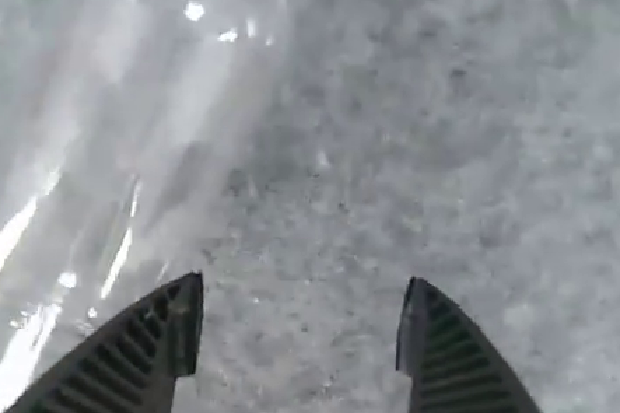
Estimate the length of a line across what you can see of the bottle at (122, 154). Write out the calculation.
Real size ≈ 4.4 cm
Opposite edges: (30, 115), (215, 195)
Apparent size = √((215 - 30)² + (195 - 115)²) = 202 px
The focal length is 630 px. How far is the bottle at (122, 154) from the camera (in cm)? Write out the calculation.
Depth = focal length · real size / apparent size = 630 · 4.4 / 202 = 13.7 cm
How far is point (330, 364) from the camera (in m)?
0.152
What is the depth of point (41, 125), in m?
0.140
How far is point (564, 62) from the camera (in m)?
0.140
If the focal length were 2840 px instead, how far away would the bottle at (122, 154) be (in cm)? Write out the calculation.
Depth = focal length · real size / apparent size = 2840 · 4.4 / 202 = 61.9 cm
